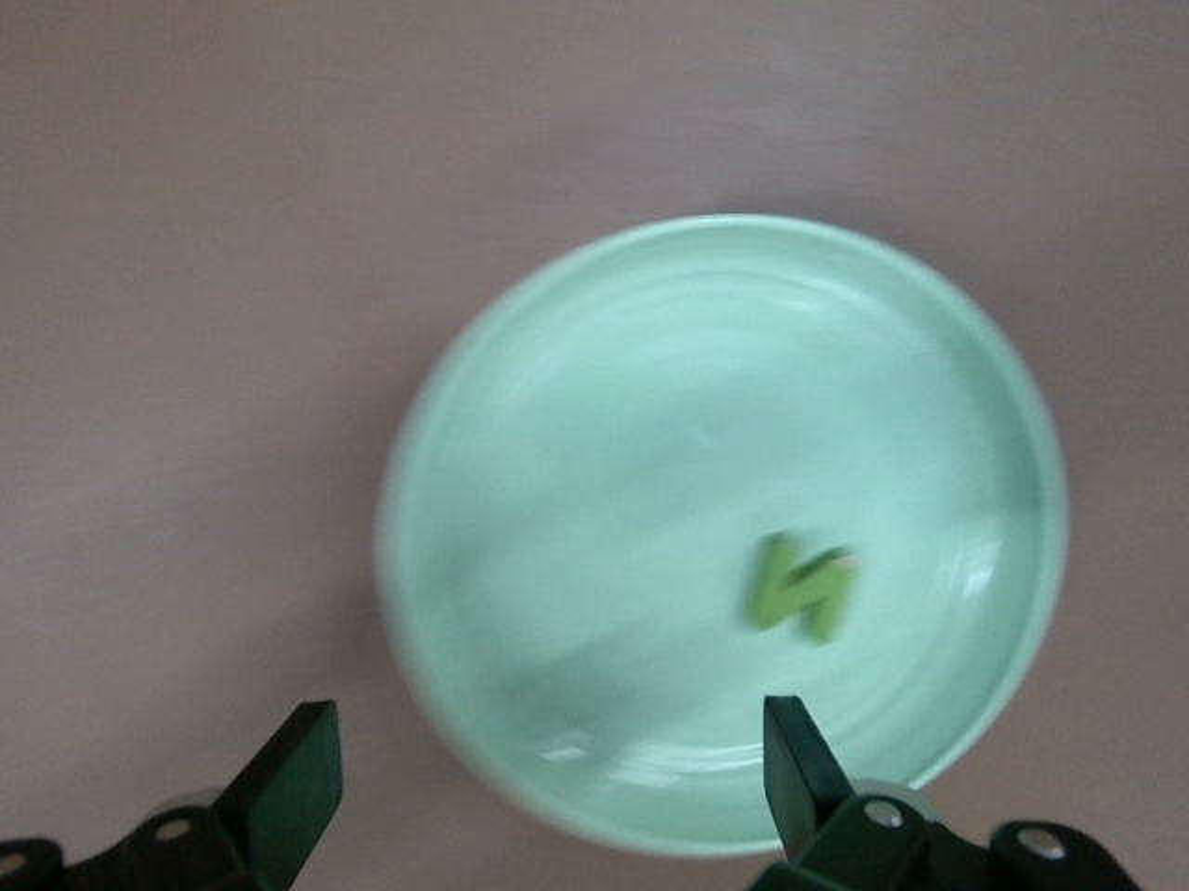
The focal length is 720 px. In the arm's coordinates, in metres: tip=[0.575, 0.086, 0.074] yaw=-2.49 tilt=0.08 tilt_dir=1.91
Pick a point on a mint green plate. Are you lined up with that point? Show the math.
Mint green plate: pixel (703, 385)
Where the gripper would land: (568, 588)
Offset right in the picture ≈ 0.043 m
Offset up in the picture ≈ 0.066 m
Picture right, in the arm's axes = (cos(yaw), sin(yaw)) = (cos(-2.49), sin(-2.49)) = (-0.795, -0.606)
Picture up, in the arm's axes = (-sin(yaw), cos(yaw)) = (0.606, -0.795)
Move = offset right * picture right + offset up * picture up = 0.043 * (-0.795, -0.606) + 0.066 * (0.606, -0.795) = (0.006, -0.079) m
New position = tip + move = (0.575, 0.086) + (0.006, -0.079) = (0.581, 0.007) m
Length of the move = sqrt(0.006^2 + (-0.079)^2) = 0.079 m
Lined up (within 0.02 m)? 0.079 >= 0.02, so no
